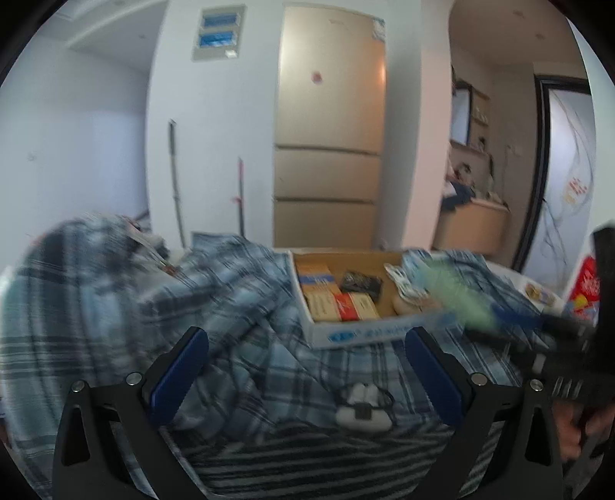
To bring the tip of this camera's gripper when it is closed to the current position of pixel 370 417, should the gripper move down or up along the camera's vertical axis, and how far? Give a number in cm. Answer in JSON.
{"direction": "down", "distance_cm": 9.1}

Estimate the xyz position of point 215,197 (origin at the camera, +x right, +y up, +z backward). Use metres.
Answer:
(-0.642, 0.435, -1.525)

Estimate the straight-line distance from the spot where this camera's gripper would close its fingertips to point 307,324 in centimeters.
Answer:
12.2

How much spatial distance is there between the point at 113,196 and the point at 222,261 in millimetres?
3145

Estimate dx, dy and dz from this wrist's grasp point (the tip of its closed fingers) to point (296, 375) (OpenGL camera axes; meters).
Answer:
(-0.010, -0.077, -0.077)

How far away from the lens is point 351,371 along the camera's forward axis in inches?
9.12

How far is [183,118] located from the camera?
1.240m

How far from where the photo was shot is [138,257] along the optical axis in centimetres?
30.9

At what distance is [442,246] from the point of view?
1.462 metres

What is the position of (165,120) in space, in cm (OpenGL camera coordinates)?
(-99.1, 96.4, -121.5)

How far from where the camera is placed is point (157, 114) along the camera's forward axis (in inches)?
46.41

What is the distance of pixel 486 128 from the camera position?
1.473 meters

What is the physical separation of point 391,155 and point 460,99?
3.481ft

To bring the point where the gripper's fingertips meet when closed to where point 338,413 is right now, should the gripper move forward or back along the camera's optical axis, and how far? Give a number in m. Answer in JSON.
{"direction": "forward", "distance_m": 0.029}

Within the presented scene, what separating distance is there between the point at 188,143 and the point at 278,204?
0.885 metres

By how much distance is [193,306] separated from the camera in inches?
10.46

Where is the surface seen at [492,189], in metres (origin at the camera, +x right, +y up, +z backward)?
(1.690, 0.643, -1.598)

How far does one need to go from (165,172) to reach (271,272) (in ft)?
4.901

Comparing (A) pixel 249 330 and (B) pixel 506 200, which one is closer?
(A) pixel 249 330

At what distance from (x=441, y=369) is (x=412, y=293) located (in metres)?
0.280

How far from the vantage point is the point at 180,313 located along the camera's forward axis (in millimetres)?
241

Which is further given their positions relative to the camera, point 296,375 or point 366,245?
point 366,245

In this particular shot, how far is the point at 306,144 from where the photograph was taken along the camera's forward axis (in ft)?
3.271

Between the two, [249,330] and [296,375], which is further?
[249,330]

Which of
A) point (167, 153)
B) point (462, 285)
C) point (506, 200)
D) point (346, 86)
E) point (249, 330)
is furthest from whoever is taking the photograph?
point (506, 200)

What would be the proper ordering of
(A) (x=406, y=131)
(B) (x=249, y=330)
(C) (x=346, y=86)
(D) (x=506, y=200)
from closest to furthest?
(B) (x=249, y=330) < (C) (x=346, y=86) < (A) (x=406, y=131) < (D) (x=506, y=200)

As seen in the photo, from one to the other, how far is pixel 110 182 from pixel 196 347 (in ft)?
11.091
